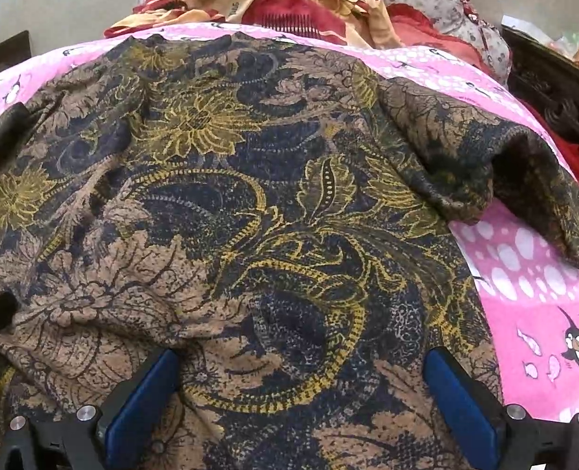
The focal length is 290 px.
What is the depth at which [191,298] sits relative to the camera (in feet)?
0.379

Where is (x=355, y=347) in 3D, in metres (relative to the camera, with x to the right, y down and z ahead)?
(0.025, 0.043, 0.104)

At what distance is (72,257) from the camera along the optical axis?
4.73 inches

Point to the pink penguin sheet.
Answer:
(576, 310)

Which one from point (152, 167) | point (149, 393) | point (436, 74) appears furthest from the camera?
point (436, 74)

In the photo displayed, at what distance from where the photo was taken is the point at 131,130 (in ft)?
0.624

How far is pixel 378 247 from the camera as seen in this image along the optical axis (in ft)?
0.457

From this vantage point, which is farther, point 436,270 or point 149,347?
point 436,270

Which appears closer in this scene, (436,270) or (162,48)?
(436,270)

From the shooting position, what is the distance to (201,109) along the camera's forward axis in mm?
205

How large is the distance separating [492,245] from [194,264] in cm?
18.5

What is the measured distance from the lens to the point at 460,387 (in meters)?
0.073

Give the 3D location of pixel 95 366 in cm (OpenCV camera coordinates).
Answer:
(-7.9, 5.1, 9.0)

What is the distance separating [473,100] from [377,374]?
1.112ft

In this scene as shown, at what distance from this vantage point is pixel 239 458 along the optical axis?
7.5 centimetres

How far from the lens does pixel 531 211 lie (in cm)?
16.3

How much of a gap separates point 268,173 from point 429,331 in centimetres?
12.5

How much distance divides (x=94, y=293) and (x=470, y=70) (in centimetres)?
56.2
